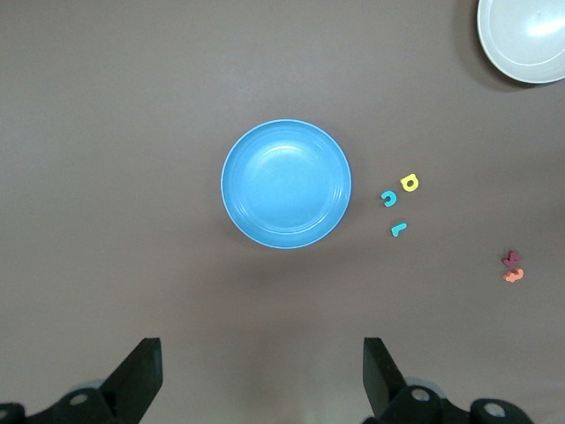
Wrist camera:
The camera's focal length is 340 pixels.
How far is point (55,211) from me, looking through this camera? 55.0 cm
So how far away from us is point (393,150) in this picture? 53.5 cm
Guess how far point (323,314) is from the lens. 59.5 cm
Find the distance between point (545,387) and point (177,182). 75.9 cm
